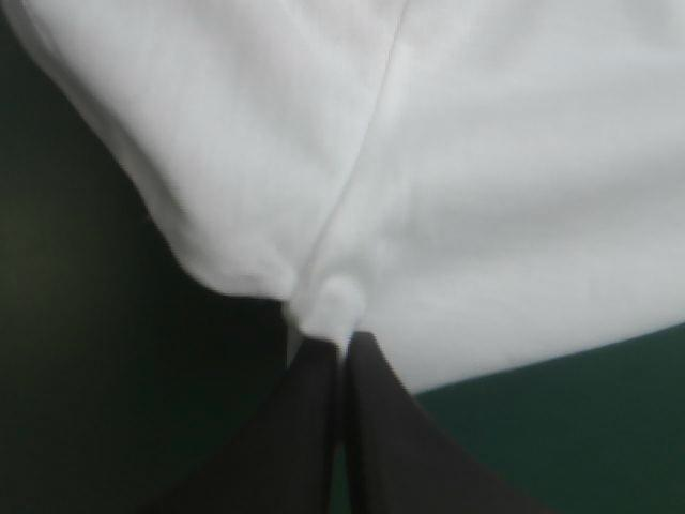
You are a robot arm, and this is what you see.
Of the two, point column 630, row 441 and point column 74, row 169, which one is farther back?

point column 630, row 441

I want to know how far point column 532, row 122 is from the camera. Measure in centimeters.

15.5

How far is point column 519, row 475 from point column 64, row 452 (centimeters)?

13.3

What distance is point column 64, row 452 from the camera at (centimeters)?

14.9

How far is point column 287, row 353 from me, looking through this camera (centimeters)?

15.0

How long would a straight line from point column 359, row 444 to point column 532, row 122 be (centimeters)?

11.1

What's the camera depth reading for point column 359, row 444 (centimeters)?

8.3

